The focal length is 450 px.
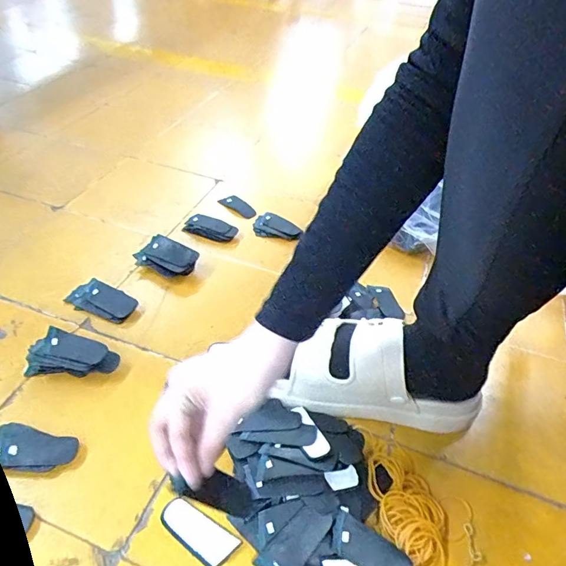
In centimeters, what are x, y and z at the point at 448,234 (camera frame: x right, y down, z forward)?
(12.6, -3.6, 34.2)

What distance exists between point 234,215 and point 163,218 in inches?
4.66

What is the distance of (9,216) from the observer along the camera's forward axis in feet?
2.34

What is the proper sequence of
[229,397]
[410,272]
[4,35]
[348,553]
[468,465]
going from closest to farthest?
[229,397] < [348,553] < [468,465] < [410,272] < [4,35]

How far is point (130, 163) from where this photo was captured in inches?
33.73

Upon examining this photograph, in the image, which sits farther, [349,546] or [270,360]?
[349,546]

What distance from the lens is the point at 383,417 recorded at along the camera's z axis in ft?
1.63

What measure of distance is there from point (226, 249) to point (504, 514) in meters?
0.49

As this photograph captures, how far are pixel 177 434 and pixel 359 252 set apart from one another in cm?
20.3

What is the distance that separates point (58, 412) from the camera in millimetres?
471

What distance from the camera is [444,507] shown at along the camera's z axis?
43.6 centimetres

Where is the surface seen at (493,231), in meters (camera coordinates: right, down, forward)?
(0.146, -0.036, 0.312)

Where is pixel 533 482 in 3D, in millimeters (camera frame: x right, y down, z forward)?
(259, 206, 465)

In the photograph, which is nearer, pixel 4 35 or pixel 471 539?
pixel 471 539

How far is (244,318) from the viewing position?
0.59 meters

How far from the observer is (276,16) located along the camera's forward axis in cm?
184.7

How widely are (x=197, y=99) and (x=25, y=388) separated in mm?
981

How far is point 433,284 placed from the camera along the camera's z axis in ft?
1.27

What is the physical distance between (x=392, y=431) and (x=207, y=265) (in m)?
0.34

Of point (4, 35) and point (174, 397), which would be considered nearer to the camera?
point (174, 397)

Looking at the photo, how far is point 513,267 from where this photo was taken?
0.31m

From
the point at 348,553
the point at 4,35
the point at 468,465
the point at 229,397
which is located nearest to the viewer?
the point at 229,397

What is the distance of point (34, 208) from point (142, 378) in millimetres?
402
